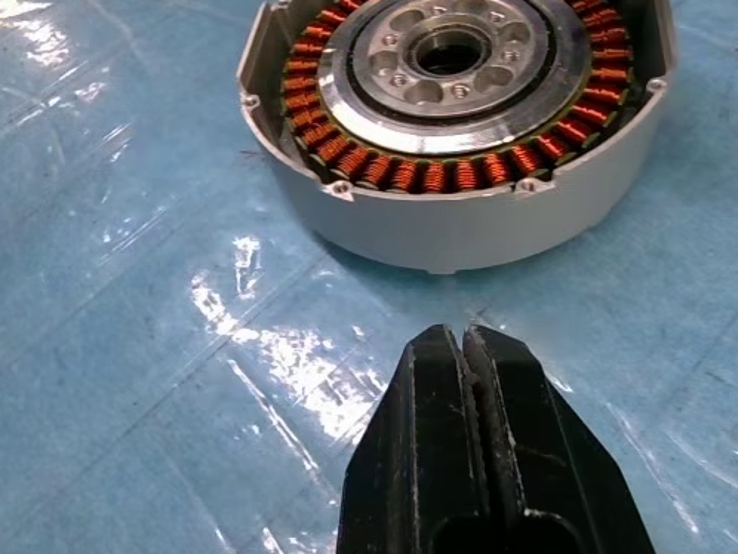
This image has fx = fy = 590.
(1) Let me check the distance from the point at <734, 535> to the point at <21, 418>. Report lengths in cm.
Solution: 15.4 cm.
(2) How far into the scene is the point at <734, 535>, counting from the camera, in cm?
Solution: 10.0 cm.
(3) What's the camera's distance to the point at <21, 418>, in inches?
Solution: 5.5 in.
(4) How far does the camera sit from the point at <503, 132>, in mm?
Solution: 118 mm.
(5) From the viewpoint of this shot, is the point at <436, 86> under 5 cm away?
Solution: Nope.
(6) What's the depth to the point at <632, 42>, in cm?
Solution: 13.2 cm.
